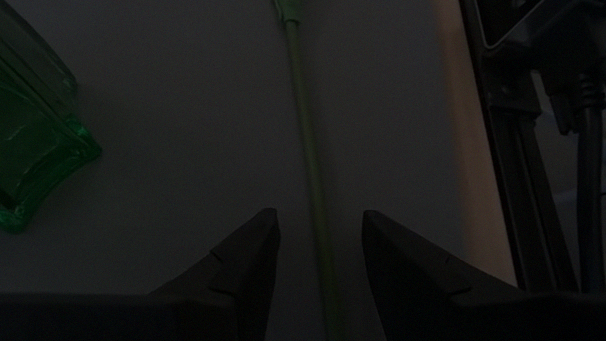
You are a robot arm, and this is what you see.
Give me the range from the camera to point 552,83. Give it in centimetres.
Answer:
about 12.7 cm
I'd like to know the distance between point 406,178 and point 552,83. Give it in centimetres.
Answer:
about 6.3 cm
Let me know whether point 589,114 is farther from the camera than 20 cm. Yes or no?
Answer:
no
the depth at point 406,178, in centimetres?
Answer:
about 12.9 cm
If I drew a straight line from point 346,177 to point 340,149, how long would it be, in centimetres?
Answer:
about 1.1 cm
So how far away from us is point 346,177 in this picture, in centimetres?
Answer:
about 12.5 cm
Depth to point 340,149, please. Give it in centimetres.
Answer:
about 12.9 cm
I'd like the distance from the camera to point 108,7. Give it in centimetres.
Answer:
about 13.8 cm
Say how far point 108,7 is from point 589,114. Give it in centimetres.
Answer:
about 18.3 cm
